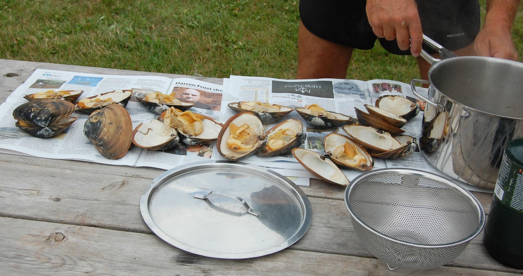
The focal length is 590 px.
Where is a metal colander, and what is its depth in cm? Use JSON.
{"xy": [412, 216], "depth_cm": 85.6}
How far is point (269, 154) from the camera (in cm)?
101.0
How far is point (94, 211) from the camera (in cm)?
85.7
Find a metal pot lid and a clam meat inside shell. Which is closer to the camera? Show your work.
Metal pot lid: pixel (226, 209), depth ≈ 85.1 cm
Clam meat inside shell: pixel (261, 109), depth ≈ 113.2 cm
Compare the depths: 85.1 < 113.2
Answer: metal pot lid
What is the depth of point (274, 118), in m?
1.124
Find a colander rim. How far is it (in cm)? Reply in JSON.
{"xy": [423, 175], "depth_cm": 85.0}
